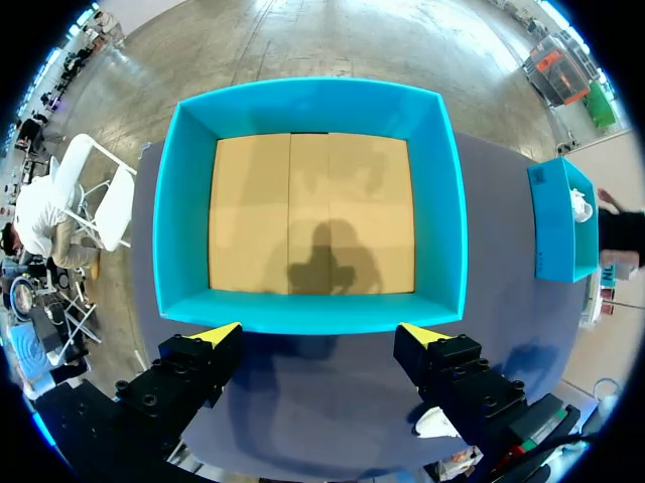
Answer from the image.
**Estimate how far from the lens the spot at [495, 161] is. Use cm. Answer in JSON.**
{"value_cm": 34.5}

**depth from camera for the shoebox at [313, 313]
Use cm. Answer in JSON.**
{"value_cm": 24.7}

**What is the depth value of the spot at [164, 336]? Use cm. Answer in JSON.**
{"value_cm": 34.2}

